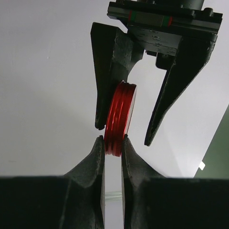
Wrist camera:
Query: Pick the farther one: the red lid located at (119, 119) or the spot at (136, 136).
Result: spot at (136, 136)
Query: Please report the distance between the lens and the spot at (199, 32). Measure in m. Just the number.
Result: 0.121
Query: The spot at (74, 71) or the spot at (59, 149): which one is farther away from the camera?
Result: spot at (59, 149)
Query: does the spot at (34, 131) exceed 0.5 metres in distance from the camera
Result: Yep.
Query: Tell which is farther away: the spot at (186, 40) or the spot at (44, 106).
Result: spot at (44, 106)
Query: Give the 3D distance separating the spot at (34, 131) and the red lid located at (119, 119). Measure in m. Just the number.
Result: 0.560
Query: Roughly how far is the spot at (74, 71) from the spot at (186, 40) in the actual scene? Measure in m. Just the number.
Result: 0.480
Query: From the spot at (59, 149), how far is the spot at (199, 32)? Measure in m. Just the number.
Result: 0.644
